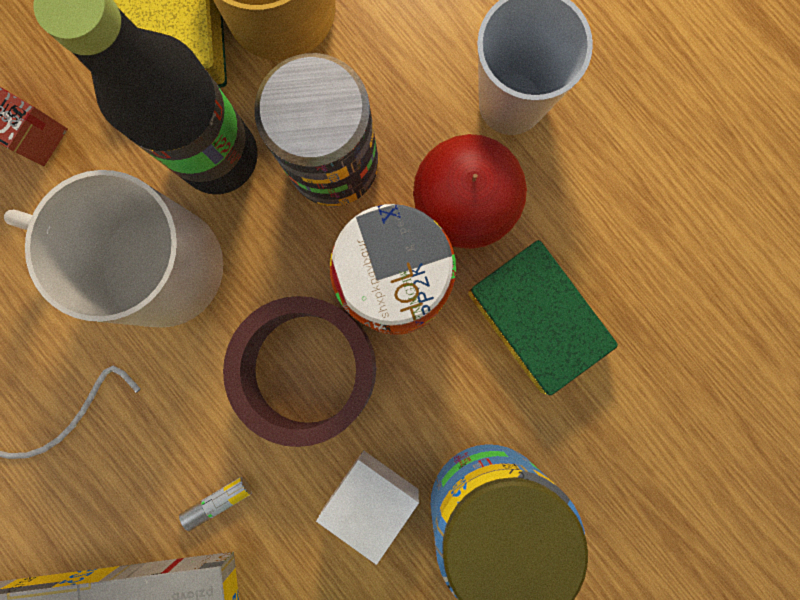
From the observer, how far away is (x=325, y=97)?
409mm

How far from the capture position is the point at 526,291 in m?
0.49

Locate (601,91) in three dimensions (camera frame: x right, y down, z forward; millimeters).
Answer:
(148, -153, 532)

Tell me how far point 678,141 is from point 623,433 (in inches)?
8.48

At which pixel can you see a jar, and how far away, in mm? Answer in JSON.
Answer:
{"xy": [505, 529], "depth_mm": 379}

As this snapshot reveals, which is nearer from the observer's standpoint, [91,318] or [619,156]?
[91,318]

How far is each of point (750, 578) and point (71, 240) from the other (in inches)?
20.29

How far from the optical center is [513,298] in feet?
1.61

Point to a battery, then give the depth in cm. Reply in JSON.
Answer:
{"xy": [215, 504], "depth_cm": 50.0}

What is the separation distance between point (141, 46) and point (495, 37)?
22.7 cm

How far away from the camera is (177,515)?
514 millimetres

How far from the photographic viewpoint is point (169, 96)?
374mm

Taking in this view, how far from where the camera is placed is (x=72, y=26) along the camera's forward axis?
0.990ft

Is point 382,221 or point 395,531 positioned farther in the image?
point 395,531

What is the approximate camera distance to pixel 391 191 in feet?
1.74

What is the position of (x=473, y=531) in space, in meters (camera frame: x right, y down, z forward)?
(0.038, 0.121, 0.379)

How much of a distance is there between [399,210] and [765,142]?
299 millimetres

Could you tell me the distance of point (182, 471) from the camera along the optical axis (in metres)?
0.52

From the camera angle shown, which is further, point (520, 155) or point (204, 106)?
point (520, 155)
